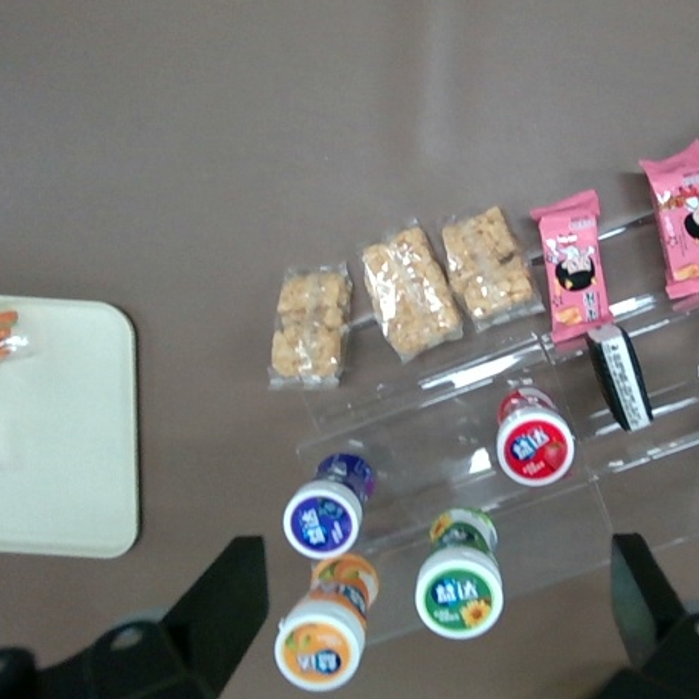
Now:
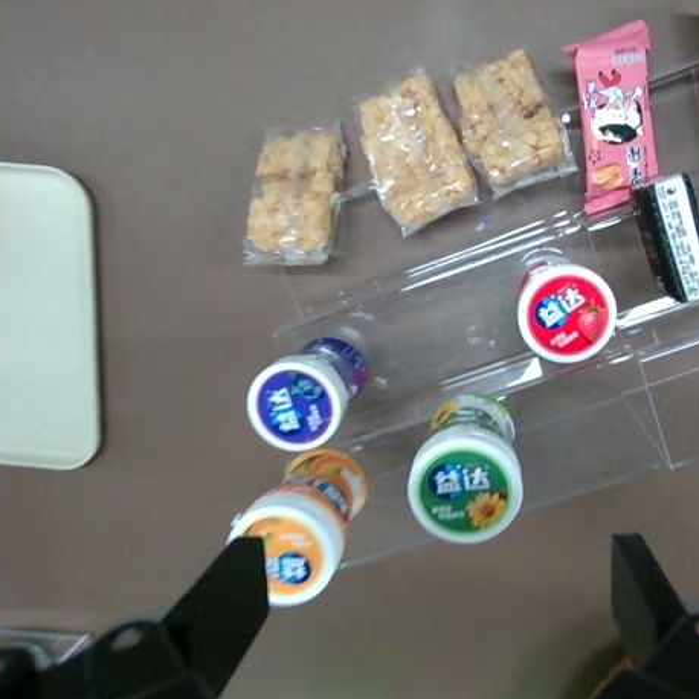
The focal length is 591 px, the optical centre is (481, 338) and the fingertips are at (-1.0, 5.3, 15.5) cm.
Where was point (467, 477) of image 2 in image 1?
[460, 589]
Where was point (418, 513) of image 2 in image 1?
[424, 617]
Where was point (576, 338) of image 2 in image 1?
[543, 467]
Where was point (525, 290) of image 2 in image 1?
[502, 431]
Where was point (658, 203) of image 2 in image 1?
[605, 356]
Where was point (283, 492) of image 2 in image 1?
[316, 599]
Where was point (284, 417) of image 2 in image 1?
[313, 532]
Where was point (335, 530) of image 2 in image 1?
[358, 628]
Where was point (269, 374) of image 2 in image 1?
[301, 499]
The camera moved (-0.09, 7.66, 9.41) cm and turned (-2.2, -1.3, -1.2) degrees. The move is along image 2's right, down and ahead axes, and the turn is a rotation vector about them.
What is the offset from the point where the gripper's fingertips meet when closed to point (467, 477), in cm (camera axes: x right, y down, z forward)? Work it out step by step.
Match in image 1: (460, 589)
Lens distortion: small
Without the rotation = (460, 589) rotated by (2.2, 1.3, 1.2) degrees = (469, 562)
Disparity in y = 562 − 477 = 85 px
Pixels from centre = 562 − 338 = 224 px
Depth = (focal length × move down − pixels from centre × move ahead) / disparity = (591 × 7.66 − 224 × 9.41) / 85 = (4527.06 − 2107.84) / 85 = 2419.22 / 85 = 28.5 cm
Right of the camera = (x − centre x) × depth / focal length = (467 − 481) × 28.5 / 591 = -0.7 cm
Down from the camera = (y − centre y) × depth / focal length = (477 − 338) × 28.5 / 591 = 6.7 cm
From the fingertips = (right, down, depth) − fingertips = (-0.7, 6.7, 28.5) − (-1.0, 5.3, 15.5) = (0.3, 1.4, 13.0) cm
Between the fingers? no
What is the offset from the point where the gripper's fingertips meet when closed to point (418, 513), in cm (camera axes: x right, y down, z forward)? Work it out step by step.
Match in image 1: (424, 617)
Lens distortion: small
Without the rotation = (424, 617) rotated by (2.2, 1.3, 1.2) degrees = (433, 588)
Disparity in y = 588 − 513 = 75 px
Pixels from centre = 588 − 338 = 250 px
Depth = (focal length × move down − pixels from centre × move ahead) / disparity = (591 × 7.66 − 250 × 9.41) / 75 = (4527.06 − 2352.5) / 75 = 2174.56 / 75 = 29.0 cm
Right of the camera = (x − centre x) × depth / focal length = (418 − 481) × 29.0 / 591 = -3.1 cm
Down from the camera = (y − centre y) × depth / focal length = (513 − 338) × 29.0 / 591 = 8.6 cm
From the fingertips = (right, down, depth) − fingertips = (-3.1, 8.6, 29.0) − (-1.0, 5.3, 15.5) = (-2.1, 3.3, 13.5) cm
Between the fingers? no
